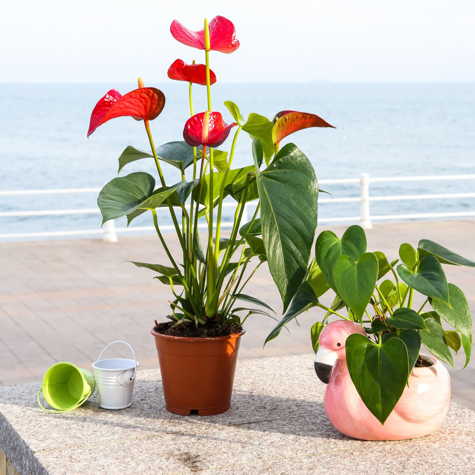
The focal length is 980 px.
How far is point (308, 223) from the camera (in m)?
1.14
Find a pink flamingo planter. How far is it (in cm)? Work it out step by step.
Location: (352, 407)
Edge pixels: (315, 364), (441, 421)
Apparent span = √((441 − 315)² + (421 − 364)²) = 138 px
Physical span ≈ 16.8 cm
Depth = focal length × physical span ÷ apparent span = 980 × 16.8 ÷ 138 = 119.3 cm
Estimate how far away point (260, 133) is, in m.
1.22
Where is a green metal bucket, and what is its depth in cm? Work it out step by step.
Location: (66, 387)
Edge pixels: (38, 401), (92, 373)
Apparent span = √((92 − 38)² + (401 − 373)²) = 61 px
Physical span ≈ 8.3 cm
Depth = focal length × physical span ÷ apparent span = 980 × 8.3 ÷ 61 = 133.3 cm
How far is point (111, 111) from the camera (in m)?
1.16
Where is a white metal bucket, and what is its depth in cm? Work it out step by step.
Location: (115, 379)
Edge pixels: (113, 408), (118, 340)
Apparent span = √((118 − 113)² + (408 − 340)²) = 68 px
Physical span ≈ 9.2 cm
Depth = focal length × physical span ÷ apparent span = 980 × 9.2 ÷ 68 = 132.6 cm
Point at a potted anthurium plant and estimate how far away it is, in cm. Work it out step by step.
Location: (199, 201)
Edge pixels: (210, 21), (216, 412)
Apparent span = √((216 − 210)² + (412 − 21)²) = 391 px
Physical span ≈ 50.0 cm
Depth = focal length × physical span ÷ apparent span = 980 × 50.0 ÷ 391 = 125.3 cm
